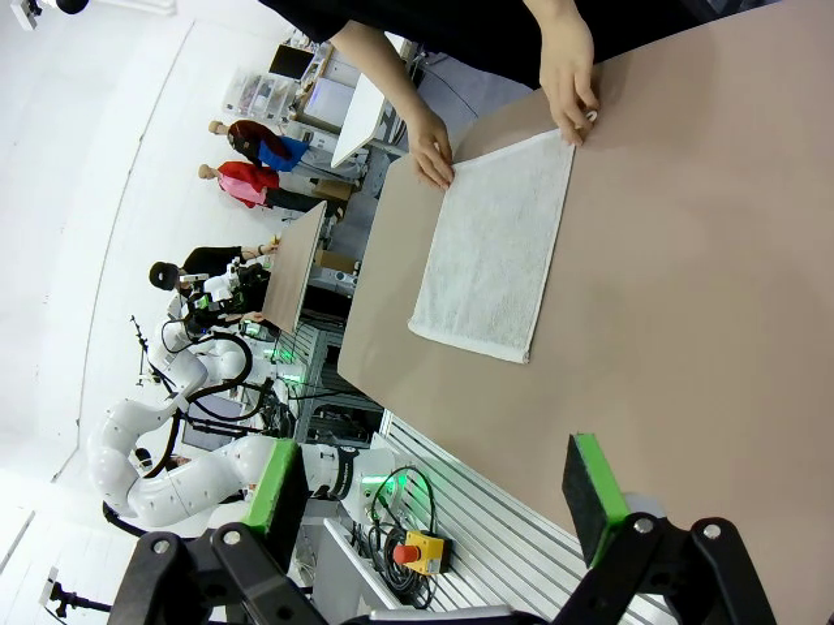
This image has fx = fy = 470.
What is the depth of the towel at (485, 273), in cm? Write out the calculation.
Actual span: about 34.0 cm
Opposite edges: (466, 349), (521, 141)
Span in the image = sqrt((521 - 466)^2 + (349 - 141)^2) = 215 px
Depth = focal length * actual span / span in the image = 470 * 34.0 / 215 = 74.3 cm
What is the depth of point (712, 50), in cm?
39.6
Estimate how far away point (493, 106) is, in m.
2.60
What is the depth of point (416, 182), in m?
1.06
